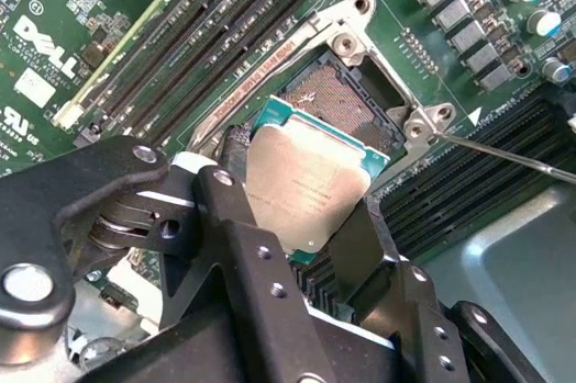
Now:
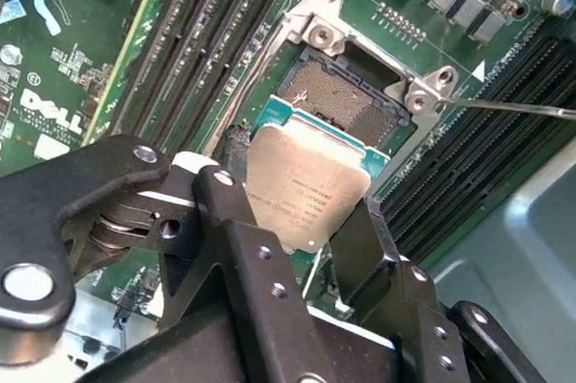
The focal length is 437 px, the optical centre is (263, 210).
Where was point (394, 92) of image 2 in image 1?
[395, 115]
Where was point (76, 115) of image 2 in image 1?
[72, 58]
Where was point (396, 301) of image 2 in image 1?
on the gripper
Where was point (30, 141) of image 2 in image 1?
[13, 72]
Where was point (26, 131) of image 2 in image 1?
[12, 60]
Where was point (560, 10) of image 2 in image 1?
[558, 78]
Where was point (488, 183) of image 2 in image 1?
[456, 220]
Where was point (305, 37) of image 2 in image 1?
[329, 41]
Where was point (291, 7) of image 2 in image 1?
[323, 8]
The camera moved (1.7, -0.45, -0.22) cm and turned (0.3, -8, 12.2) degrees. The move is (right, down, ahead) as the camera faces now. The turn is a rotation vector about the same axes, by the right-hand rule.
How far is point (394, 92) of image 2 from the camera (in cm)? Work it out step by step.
Same point in image 1: (395, 115)
Lens distortion: small
With the camera's turn undone = (395, 115) rotated by (-0.3, 8, -12.2) degrees = (440, 79)
Shift in x = 440 − 394 = 46 px
Pixels from centre = 440 − 263 = 177 px
Depth = (focal length × move right − pixels from centre × move ahead) ÷ shift = (437 × 1.7 − 177 × (-0.22)) ÷ 46 = (742.9 − (-38.94)) ÷ 46 = 781.84 ÷ 46 = 17.0 cm
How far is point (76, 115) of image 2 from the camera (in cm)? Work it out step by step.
Same point in image 1: (72, 58)
Lens distortion: small
With the camera's turn undone = (72, 58) rotated by (-0.3, 8, -12.2) degrees = (115, 104)
Shift in x = 115 − 76 = 39 px
Pixels from centre = 115 − 263 = -148 px
Depth = (focal length × move right − pixels from centre × move ahead) ÷ shift = (437 × 1.7 − (-148) × (-0.22)) ÷ 39 = (742.9 − 32.56) ÷ 39 = 710.34 ÷ 39 = 18.2 cm
